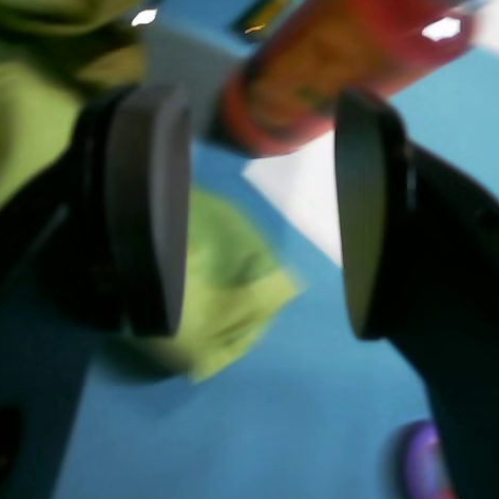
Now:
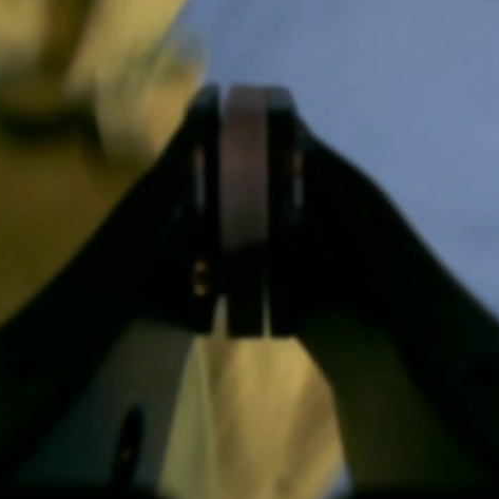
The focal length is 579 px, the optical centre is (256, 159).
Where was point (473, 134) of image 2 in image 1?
hidden
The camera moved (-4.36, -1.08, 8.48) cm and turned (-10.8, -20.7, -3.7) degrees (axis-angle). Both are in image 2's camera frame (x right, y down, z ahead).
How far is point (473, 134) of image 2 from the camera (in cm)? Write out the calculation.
In image 1: hidden, so can't triangulate
Depth by eye ≈ 20.9 cm
